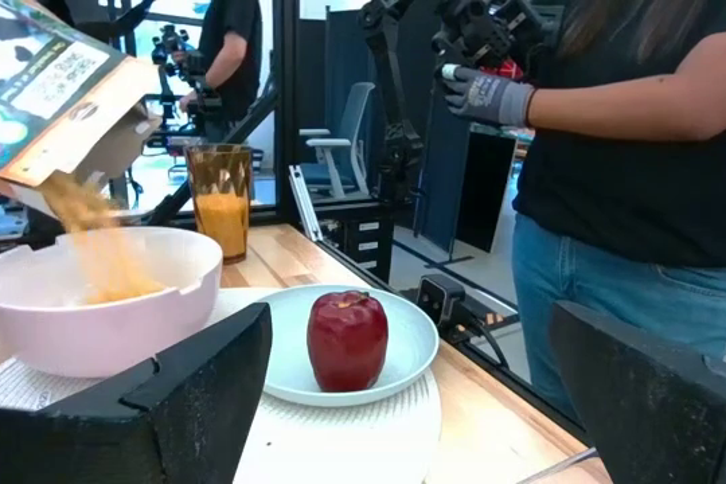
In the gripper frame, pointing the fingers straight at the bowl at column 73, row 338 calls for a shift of 223 mm left and 110 mm down.
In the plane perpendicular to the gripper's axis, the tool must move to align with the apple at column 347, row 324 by 28 mm left and 110 mm down.
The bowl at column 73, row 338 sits 300 mm from the gripper's fingertips.
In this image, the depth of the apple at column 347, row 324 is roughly 325 mm.
